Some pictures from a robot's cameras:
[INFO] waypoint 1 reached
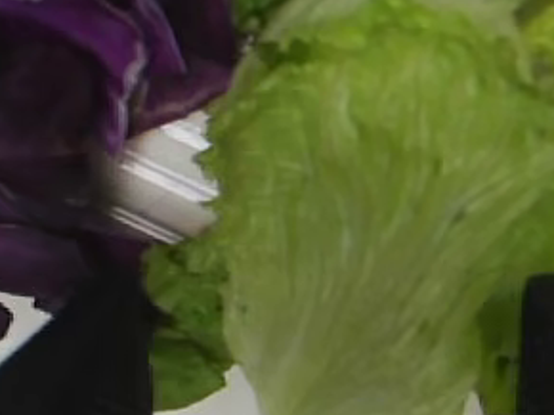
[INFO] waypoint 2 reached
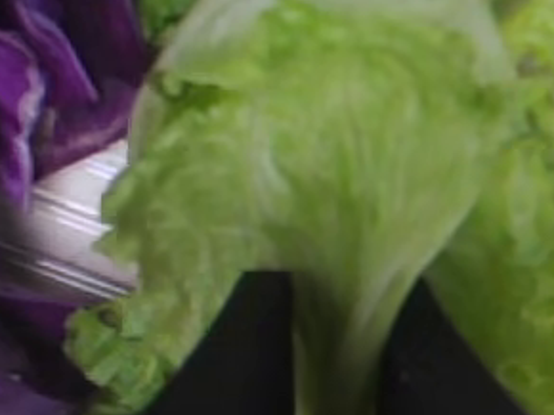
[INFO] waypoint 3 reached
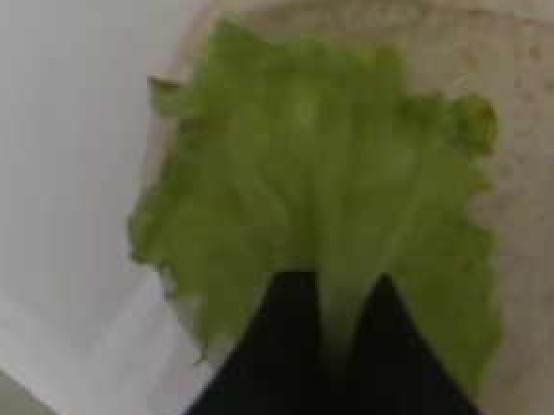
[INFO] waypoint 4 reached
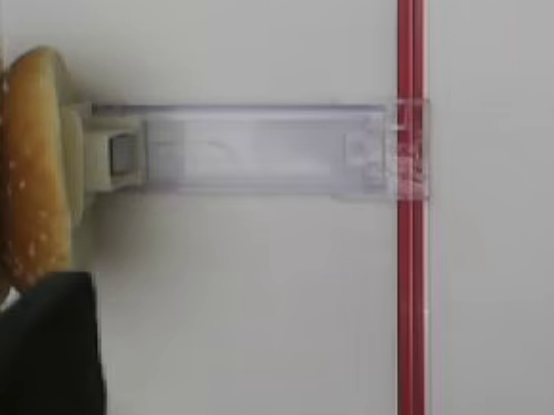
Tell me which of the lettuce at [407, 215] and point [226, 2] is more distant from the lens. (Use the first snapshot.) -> point [226, 2]
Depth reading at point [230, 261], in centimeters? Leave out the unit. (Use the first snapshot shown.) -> 17
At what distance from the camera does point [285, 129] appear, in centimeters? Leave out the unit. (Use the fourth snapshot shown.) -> 35
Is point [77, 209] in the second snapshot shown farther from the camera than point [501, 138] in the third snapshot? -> Yep
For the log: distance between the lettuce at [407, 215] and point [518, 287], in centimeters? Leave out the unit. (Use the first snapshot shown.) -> 2
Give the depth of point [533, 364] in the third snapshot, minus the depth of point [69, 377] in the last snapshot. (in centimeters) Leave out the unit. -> 5
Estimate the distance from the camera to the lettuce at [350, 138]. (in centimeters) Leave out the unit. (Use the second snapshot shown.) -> 10
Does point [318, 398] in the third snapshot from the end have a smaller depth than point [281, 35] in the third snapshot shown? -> Yep
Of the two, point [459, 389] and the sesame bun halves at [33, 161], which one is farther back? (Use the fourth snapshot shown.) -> point [459, 389]
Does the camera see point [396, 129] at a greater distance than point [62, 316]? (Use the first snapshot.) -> Yep
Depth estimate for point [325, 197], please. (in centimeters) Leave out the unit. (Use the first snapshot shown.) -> 15
